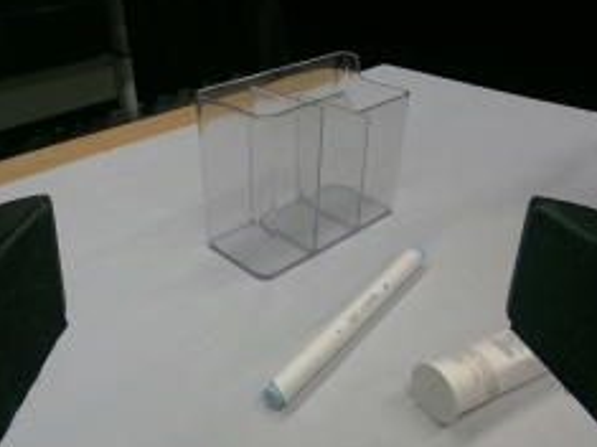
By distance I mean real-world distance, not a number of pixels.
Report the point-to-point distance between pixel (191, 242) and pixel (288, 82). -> about 12.2 cm
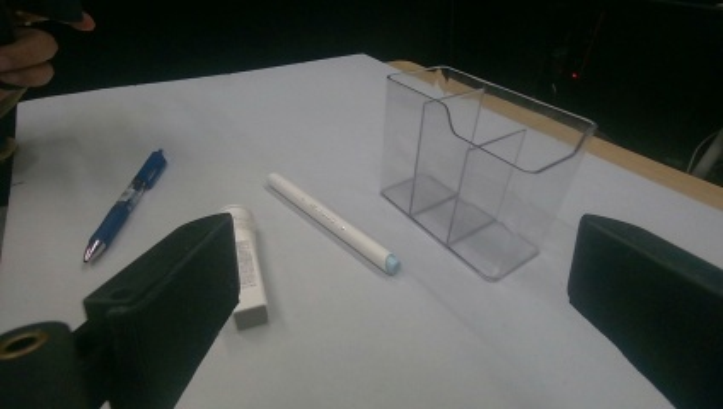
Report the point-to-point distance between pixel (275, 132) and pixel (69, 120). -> about 23.3 cm
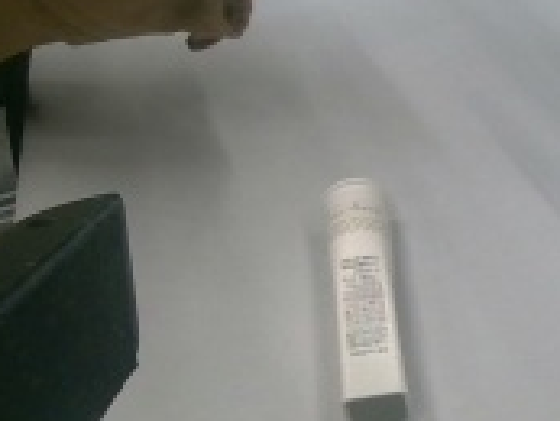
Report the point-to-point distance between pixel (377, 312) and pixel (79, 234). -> about 15.7 cm
